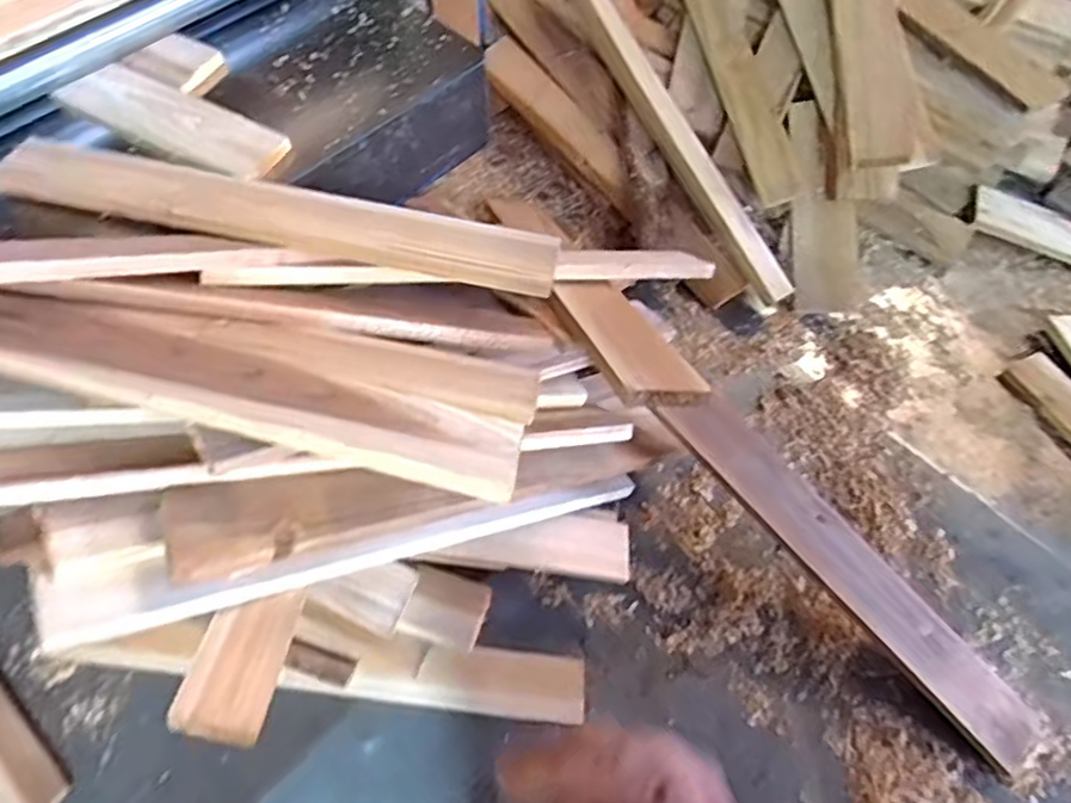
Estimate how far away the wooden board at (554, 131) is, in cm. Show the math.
Opposite edges: (486, 51), (628, 198)
True span ≈ 28.0 cm
Span in the image = √((628 - 486)² + (198 - 51)²) = 204 px
Focal length ≈ 710 px
Depth = focal length × true span / span in the image = 710 × 28.0 / 204 = 97.5 cm
